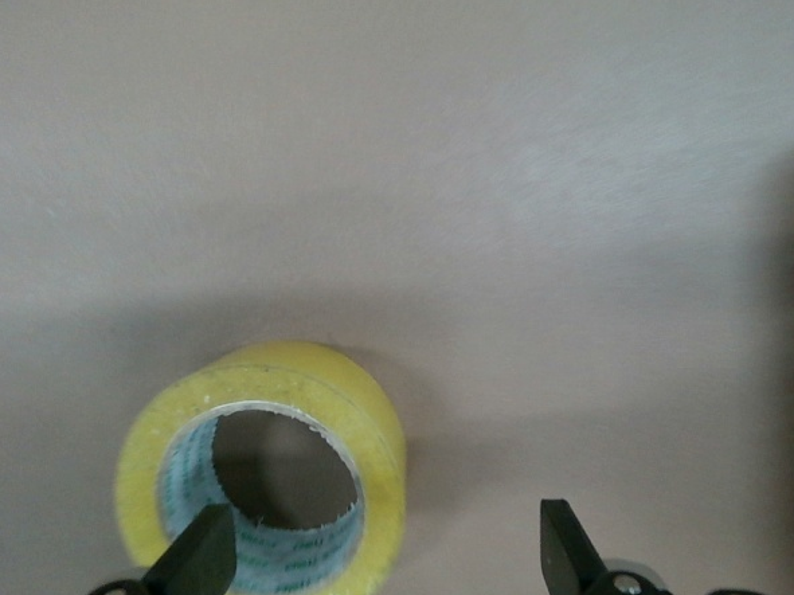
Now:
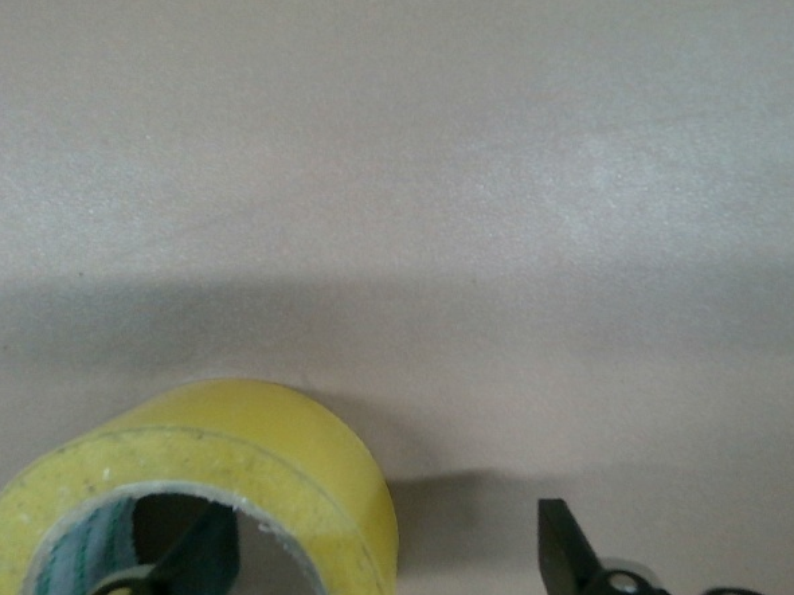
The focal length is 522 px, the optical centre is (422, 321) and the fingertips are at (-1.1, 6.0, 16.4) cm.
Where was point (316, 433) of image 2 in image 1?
[342, 369]
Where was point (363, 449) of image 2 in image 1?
[375, 383]
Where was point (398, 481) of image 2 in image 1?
[403, 405]
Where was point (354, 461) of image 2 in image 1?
[368, 386]
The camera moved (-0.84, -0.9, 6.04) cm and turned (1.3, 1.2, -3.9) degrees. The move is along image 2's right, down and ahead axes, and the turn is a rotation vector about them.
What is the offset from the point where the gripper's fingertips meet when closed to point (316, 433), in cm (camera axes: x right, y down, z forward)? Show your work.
Match in image 1: (342, 369)
Lens distortion: small
Without the rotation = (342, 369) rotated by (-1.3, -1.2, 3.9) degrees = (327, 375)
Disparity in y = 375 − 433 = -58 px
Pixels from centre = 375 − 321 = 54 px
Depth = (focal length × move down − pixels from centre × move ahead) / disparity = (522 × (-0.9) − 54 × 6.04) / (-58) = (-469.8 − 326.16) / (-58) = -795.96 / (-58) = 13.7 cm
Right of the camera = (x − centre x) × depth / focal length = (316 − 422) × 13.7 / 522 = -2.8 cm
Down from the camera = (y − centre y) × depth / focal length = (433 − 321) × 13.7 / 522 = 2.9 cm
From the fingertips = (right, down, depth) − fingertips = (-2.8, 2.9, 13.7) − (-1.1, 6.0, 16.4) = (-1.7, -3.1, -2.7) cm
Would closing now pinch that exact spot? no
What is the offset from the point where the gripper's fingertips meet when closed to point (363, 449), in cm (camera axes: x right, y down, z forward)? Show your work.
Match in image 1: (375, 383)
Lens distortion: small
Without the rotation = (375, 383) rotated by (-1.3, -1.2, 3.9) degrees = (359, 391)
Disparity in y = 391 − 449 = -58 px
Pixels from centre = 391 − 321 = 70 px
Depth = (focal length × move down − pixels from centre × move ahead) / disparity = (522 × (-0.9) − 70 × 6.04) / (-58) = (-469.8 − 422.8) / (-58) = -892.6 / (-58) = 15.4 cm
Right of the camera = (x − centre x) × depth / focal length = (363 − 422) × 15.4 / 522 = -1.7 cm
Down from the camera = (y − centre y) × depth / focal length = (449 − 321) × 15.4 / 522 = 3.8 cm
From the fingertips = (right, down, depth) − fingertips = (-1.7, 3.8, 15.4) − (-1.1, 6.0, 16.4) = (-0.6, -2.2, -1.0) cm
Would closing now pinch that exact spot? no
